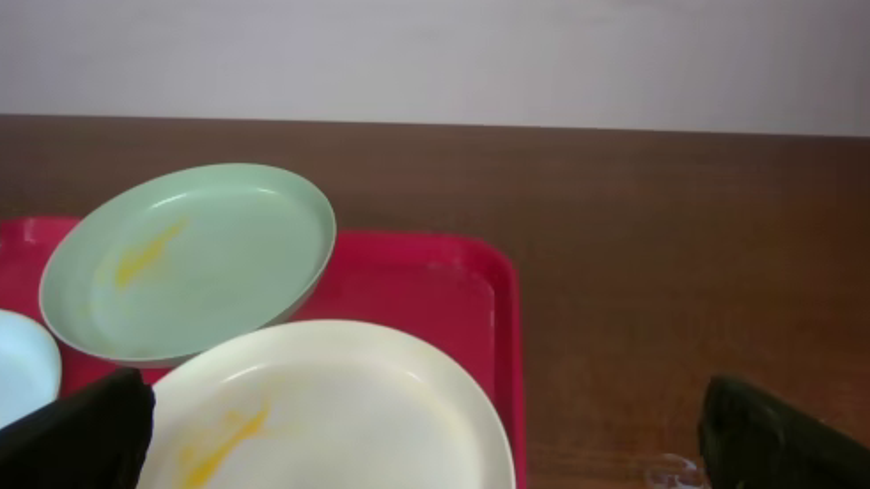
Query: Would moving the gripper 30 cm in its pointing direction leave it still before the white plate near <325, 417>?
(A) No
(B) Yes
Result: A
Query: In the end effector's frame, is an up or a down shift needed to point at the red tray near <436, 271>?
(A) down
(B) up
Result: A
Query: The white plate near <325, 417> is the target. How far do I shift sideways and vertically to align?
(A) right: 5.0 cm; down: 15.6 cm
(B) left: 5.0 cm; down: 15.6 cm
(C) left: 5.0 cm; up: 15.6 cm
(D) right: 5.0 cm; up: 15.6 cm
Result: B
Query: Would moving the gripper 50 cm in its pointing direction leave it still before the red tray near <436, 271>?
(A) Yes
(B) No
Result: B
